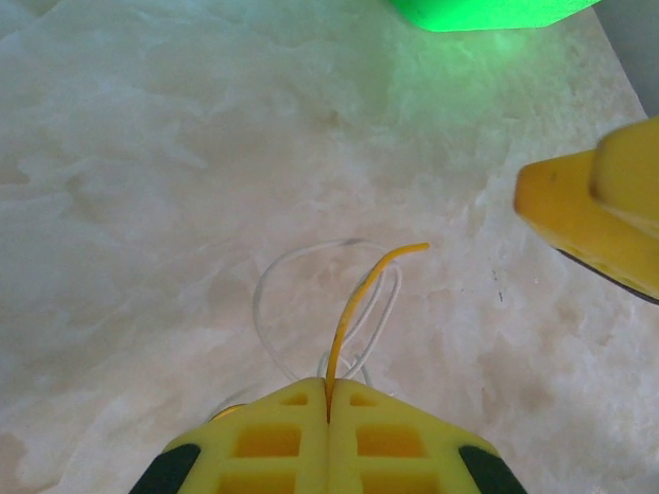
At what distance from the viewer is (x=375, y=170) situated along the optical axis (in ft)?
0.795

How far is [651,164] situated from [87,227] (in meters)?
0.179

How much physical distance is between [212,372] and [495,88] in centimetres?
28.6

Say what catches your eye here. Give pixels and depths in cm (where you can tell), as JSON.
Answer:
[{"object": "tabletop", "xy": [121, 204], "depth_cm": 17.3}, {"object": "single yellow wire", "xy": [359, 299]}]

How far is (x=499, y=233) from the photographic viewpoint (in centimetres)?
28.1

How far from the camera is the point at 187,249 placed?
18.1 cm

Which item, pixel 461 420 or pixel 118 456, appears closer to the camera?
pixel 118 456

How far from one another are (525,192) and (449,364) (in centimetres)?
13.4

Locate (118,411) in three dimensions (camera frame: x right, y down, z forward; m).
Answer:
(-0.080, 0.062, 0.155)

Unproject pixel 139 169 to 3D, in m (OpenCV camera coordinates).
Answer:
(-0.082, -0.034, 0.179)

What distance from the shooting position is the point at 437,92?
0.285m

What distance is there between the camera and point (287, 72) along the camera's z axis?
229 mm

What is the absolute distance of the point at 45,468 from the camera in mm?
141

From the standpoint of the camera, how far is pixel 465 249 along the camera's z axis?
26.3cm

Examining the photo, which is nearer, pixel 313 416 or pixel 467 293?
pixel 313 416

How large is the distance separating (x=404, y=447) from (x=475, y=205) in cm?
23.0

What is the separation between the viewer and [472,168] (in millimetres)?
284

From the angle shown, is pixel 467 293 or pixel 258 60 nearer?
pixel 258 60
